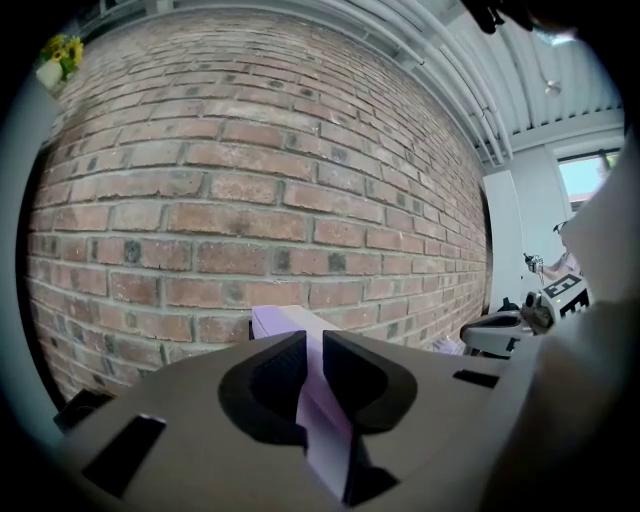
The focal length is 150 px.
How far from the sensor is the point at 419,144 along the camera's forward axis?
45.0cm

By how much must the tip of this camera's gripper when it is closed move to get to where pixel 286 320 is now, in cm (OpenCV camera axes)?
(-4.5, 2.1, 5.2)

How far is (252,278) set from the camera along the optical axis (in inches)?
8.99

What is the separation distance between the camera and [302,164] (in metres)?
0.263

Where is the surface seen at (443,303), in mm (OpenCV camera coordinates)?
(494, 190, 482)

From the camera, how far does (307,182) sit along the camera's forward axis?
26.7cm

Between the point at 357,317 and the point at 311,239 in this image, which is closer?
the point at 311,239

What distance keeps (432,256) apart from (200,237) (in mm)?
614

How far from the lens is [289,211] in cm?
25.4

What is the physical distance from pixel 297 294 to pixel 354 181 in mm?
265

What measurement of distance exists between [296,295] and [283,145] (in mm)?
283

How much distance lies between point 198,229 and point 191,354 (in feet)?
0.687

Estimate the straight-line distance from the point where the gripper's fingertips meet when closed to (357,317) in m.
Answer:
0.227

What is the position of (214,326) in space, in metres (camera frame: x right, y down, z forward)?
(-0.167, 0.114, 0.201)

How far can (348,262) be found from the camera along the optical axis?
29.9 centimetres

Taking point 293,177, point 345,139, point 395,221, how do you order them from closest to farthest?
point 293,177
point 345,139
point 395,221

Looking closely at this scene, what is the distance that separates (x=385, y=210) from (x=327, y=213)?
16.3cm

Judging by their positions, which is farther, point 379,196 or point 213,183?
point 379,196

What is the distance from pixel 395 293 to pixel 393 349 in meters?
0.332

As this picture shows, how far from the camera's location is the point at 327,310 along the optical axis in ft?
0.916

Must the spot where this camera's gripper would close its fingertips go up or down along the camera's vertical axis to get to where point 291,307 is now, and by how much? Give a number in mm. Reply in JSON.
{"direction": "down", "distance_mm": 27}

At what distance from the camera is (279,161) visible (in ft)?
0.805

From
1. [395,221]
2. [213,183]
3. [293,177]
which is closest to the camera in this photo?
[213,183]

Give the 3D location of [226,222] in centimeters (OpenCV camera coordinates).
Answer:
(-14.5, -5.2, 21.3)

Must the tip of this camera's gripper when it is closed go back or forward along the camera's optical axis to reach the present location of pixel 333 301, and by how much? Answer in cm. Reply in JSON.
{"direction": "forward", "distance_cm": 17.4}

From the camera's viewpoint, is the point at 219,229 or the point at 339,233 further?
the point at 339,233

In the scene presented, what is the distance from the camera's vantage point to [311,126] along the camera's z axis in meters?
0.271
